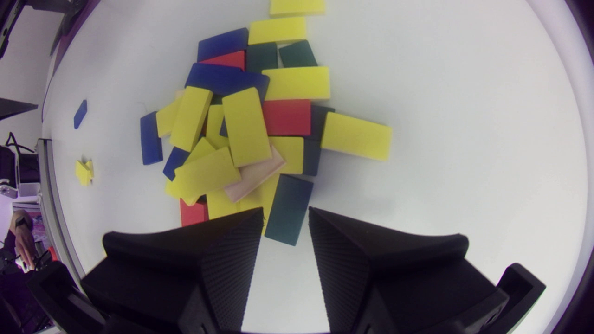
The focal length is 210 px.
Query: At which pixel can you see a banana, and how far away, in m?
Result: This image doesn't seem to have a banana in it.
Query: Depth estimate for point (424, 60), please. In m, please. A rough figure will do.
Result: 0.12 m.
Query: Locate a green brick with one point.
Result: (288, 211)
